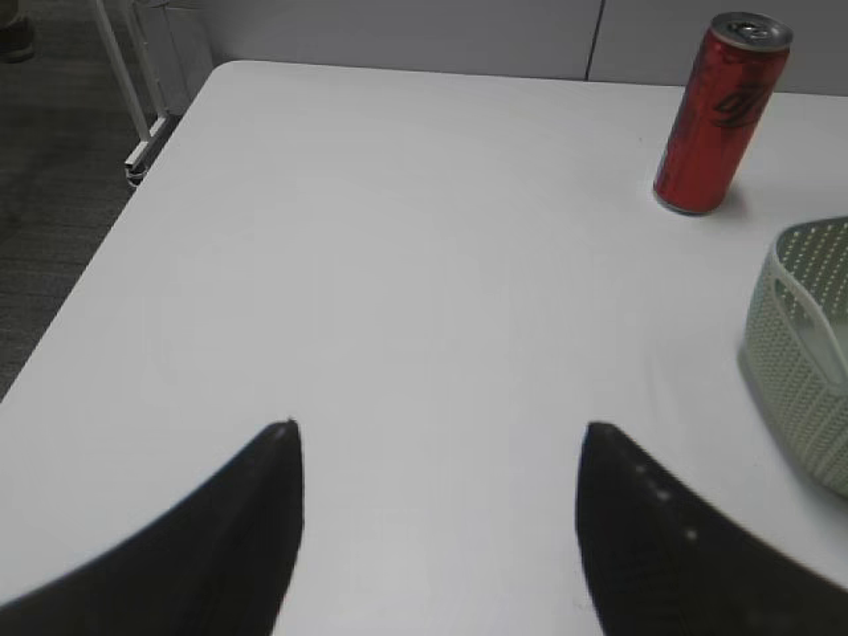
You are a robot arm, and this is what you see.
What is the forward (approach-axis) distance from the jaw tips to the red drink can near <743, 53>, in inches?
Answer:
14.1
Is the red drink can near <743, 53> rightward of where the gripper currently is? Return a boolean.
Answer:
True
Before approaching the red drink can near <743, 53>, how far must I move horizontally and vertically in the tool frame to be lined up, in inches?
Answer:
right: 8.0, then up: 2.9
